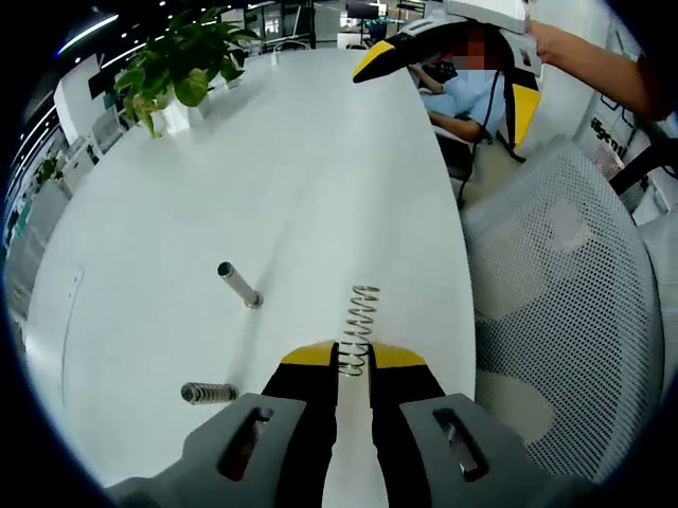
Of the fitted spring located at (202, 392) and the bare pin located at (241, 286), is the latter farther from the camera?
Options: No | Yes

Yes

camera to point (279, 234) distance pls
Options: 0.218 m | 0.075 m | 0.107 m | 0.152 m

0.218 m

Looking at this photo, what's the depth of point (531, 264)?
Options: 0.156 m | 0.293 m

0.156 m

